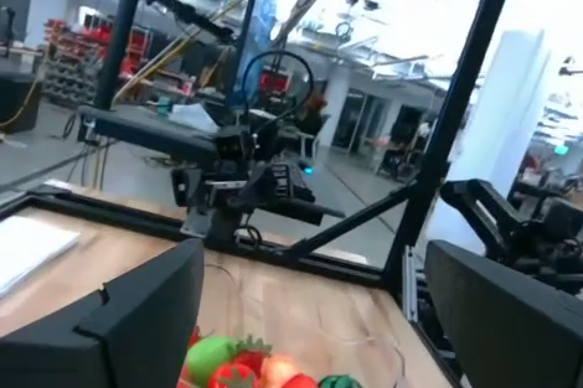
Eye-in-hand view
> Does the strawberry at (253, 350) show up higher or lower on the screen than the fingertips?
In the frame, the strawberry at (253, 350) appears lower than the fingertips.
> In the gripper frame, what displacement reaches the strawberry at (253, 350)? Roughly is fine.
The gripper should go 0.04 meters to the left, 0.27 meters down and 0.26 meters forward.
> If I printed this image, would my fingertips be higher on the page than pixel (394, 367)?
Yep.
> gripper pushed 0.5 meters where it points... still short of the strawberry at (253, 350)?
nope
